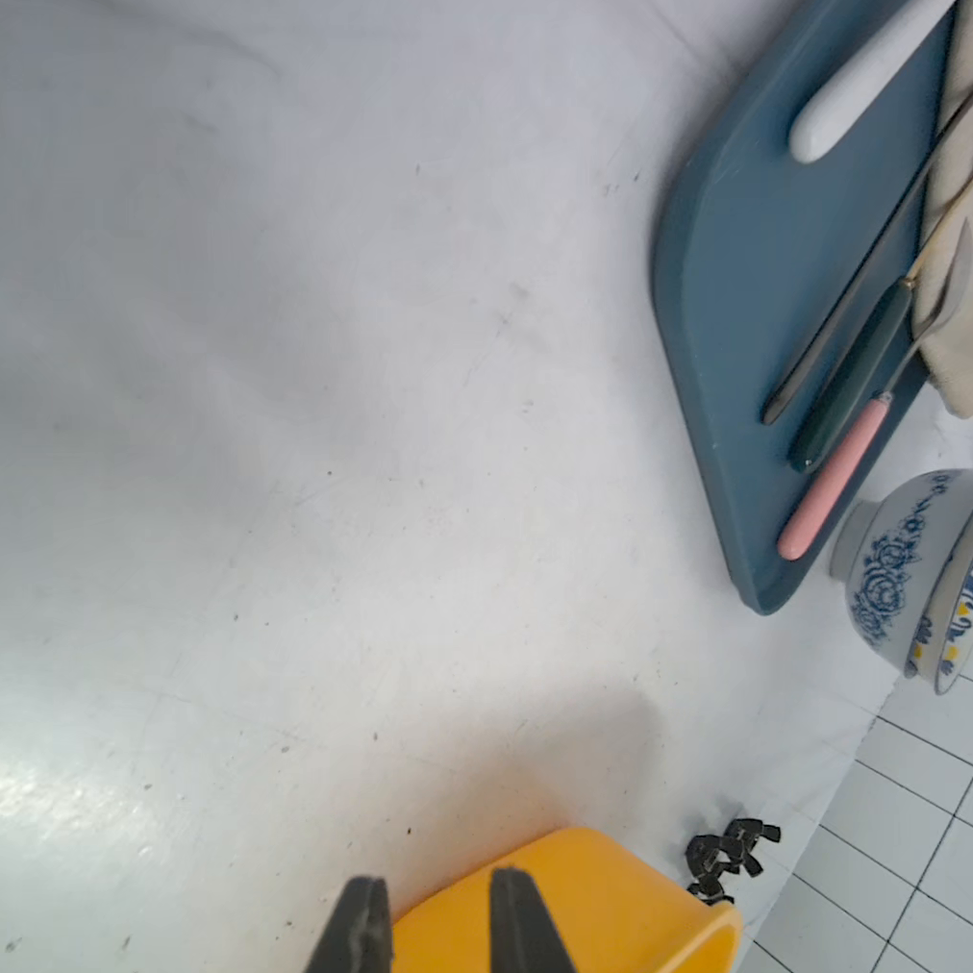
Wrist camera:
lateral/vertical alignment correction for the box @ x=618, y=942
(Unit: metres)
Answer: Approximately 0.065 m right and 0.114 m down.
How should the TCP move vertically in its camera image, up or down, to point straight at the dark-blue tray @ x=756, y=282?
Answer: Up in the wrist-cam view.
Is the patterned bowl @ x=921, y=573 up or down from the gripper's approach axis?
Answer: The gripper should go down.
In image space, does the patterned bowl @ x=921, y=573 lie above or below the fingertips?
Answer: The patterned bowl @ x=921, y=573 appears above the fingertips in the photo.
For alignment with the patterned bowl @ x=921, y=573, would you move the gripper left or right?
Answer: My answer: right.
